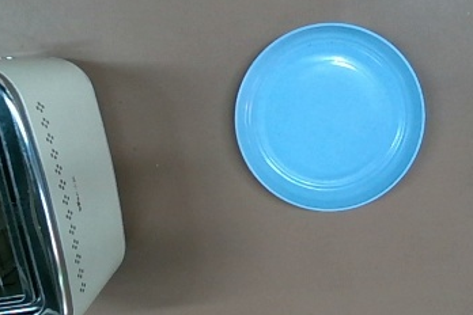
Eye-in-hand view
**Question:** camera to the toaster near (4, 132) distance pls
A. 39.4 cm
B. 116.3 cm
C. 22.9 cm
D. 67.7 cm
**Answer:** A

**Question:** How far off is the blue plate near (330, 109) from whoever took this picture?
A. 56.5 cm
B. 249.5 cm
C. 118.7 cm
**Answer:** A

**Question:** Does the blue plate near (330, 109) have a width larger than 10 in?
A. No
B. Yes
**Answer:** A

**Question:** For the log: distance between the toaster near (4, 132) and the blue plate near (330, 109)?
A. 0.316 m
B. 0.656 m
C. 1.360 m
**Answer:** A

